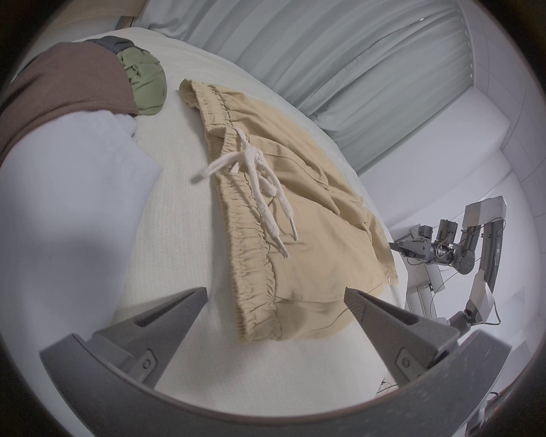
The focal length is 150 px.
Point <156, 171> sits 9.0 cm from the camera.
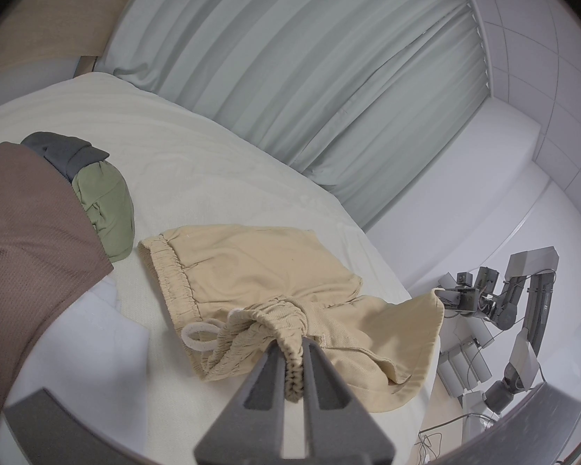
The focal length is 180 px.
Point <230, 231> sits 26.3 cm from the camera.
